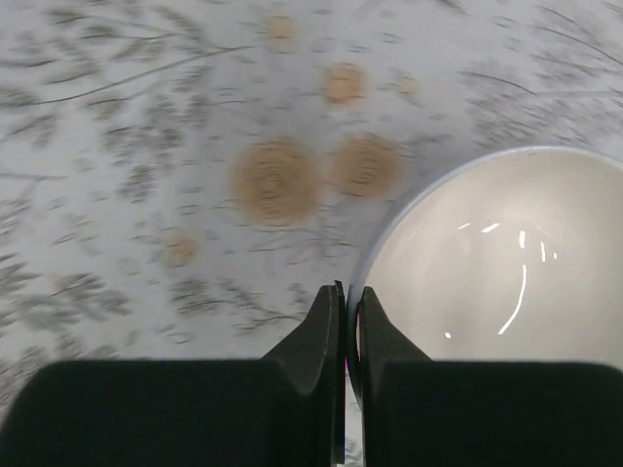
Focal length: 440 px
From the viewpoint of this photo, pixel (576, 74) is 0.195 m away.
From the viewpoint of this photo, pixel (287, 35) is 0.201 m away.
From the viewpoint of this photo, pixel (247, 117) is 0.201 m away.
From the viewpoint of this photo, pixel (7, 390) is 0.204 m away.
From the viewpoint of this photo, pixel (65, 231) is 0.203 m away.
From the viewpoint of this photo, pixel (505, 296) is 0.180 m away.
